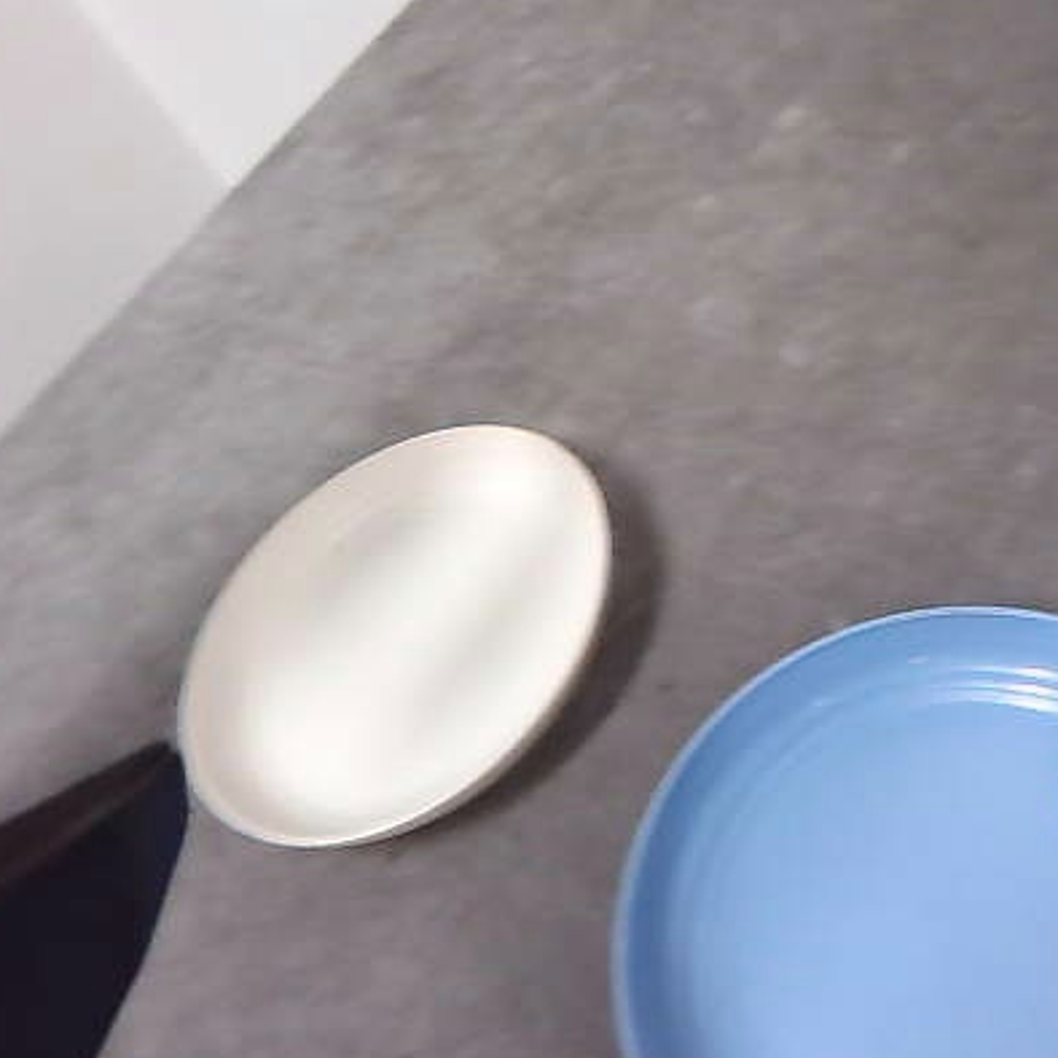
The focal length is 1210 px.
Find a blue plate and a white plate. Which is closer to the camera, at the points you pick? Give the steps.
Blue plate: at (860, 946), depth ≈ 35.7 cm
White plate: at (401, 632), depth ≈ 52.0 cm
Comparison: 35.7 < 52.0
Closer to the camera: blue plate
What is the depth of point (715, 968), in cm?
36.5
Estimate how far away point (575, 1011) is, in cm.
38.5
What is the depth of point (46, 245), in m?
1.219
